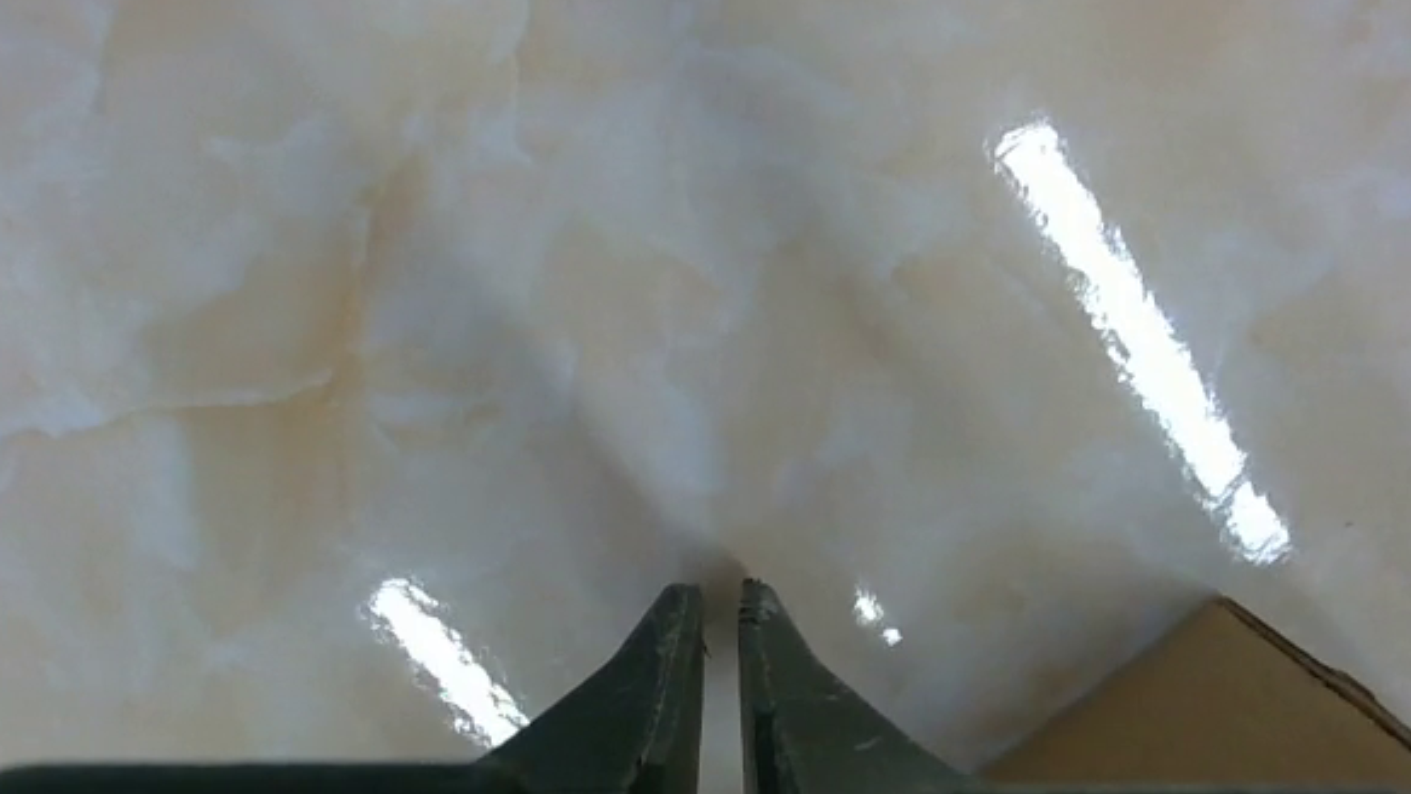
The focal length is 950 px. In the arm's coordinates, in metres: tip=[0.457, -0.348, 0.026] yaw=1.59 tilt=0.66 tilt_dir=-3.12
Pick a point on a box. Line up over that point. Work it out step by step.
Box: pixel (1223, 703)
Going straight down, the gripper lands at: (718, 598)
Gap right in the picture ≈ 0.069 m
Gap up in the picture ≈ -0.006 m
Picture right, in the arm's axes = (cos(yaw), sin(yaw)) = (cos(1.59), sin(1.59)) = (-0.019, 1.000)
Picture up, in the arm's axes = (-sin(yaw), cos(yaw)) = (-1.000, -0.019)
Move = gap right × picture right + gap up × picture up = 0.069 × (-0.019, 1.000) + (-0.006) × (-1.000, -0.019) = (0.005, 0.069) m
Target = tip + move = (0.457, -0.348) + (0.005, 0.069) = (0.462, -0.279) m
Distance to move = √(0.005² + 0.069²) = 0.069 m
Already lined up (within 0.02 m)? 0.069 ≥ 0.02, so no
